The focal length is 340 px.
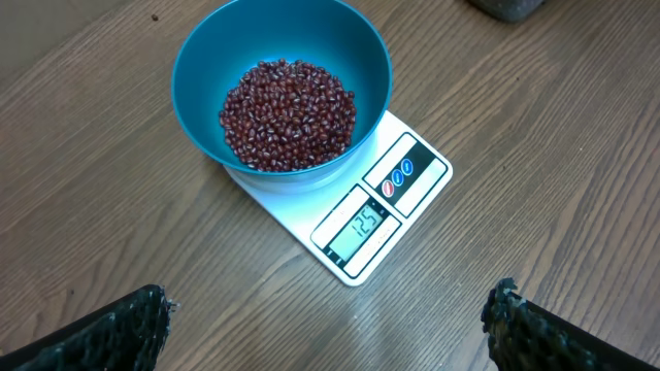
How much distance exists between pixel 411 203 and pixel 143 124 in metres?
0.293

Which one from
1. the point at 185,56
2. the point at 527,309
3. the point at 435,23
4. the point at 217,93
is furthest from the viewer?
the point at 435,23

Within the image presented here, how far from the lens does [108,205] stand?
32.9 cm

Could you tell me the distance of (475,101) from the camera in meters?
0.363

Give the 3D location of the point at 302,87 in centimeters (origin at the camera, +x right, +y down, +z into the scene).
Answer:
(-2.6, -9.1, 30.6)

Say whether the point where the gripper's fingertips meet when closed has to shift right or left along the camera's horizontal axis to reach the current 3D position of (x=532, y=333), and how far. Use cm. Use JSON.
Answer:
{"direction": "right", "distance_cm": 4.7}

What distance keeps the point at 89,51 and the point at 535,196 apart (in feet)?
1.706

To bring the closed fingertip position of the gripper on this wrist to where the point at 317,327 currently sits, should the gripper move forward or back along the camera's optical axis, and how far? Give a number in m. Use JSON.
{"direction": "forward", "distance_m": 0.197}

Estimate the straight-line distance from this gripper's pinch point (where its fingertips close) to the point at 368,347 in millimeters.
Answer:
221

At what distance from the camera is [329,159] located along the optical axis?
289mm

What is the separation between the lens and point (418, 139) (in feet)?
1.073

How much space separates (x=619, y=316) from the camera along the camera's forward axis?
293 mm

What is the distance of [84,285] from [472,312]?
35.3 cm

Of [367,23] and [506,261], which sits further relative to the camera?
[506,261]

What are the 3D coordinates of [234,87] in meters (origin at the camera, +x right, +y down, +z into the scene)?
(-0.091, -0.093, 0.313)

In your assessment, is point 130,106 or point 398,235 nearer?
point 398,235

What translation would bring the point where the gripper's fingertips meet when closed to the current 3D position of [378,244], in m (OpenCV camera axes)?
(0.043, 0.018, 0.203)

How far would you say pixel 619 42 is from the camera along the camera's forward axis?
15.22 inches

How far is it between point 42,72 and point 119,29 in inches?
3.85

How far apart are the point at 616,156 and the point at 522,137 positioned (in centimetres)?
9.6

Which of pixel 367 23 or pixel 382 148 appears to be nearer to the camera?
pixel 367 23

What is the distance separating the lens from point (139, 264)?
31.0 centimetres

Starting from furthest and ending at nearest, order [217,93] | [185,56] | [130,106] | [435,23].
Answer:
[435,23]
[130,106]
[217,93]
[185,56]

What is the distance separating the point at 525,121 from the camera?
35.5cm

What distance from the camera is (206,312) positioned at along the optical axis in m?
0.296

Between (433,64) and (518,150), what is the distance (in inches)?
5.21

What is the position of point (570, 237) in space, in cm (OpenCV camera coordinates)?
(22.8, 4.9, 31.5)
